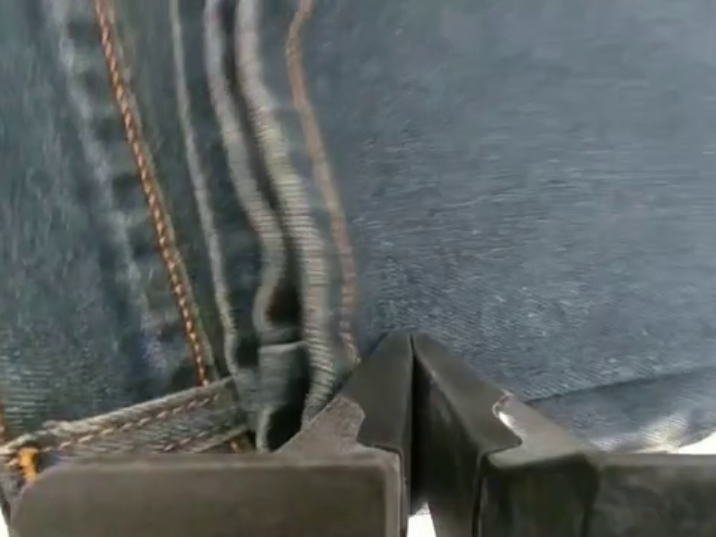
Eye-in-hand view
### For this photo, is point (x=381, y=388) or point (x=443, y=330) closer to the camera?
point (x=381, y=388)

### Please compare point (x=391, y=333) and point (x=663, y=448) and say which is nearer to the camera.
point (x=391, y=333)

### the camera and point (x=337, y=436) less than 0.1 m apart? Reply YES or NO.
YES

